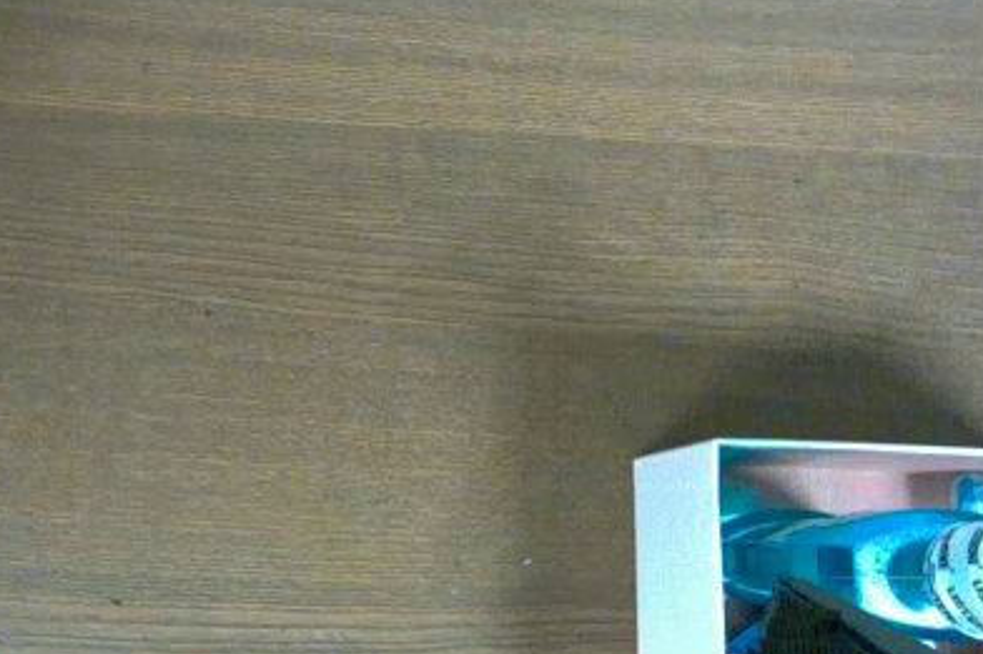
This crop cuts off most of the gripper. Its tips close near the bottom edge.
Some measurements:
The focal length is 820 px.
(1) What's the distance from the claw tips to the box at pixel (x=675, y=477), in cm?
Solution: 26.3cm
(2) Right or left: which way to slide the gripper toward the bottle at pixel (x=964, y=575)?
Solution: right
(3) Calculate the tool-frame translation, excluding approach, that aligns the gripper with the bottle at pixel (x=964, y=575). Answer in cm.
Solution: right: 16.5cm; down: 8.5cm
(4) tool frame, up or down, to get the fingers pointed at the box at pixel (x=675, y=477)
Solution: down
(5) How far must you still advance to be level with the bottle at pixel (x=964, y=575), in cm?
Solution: 10.2cm
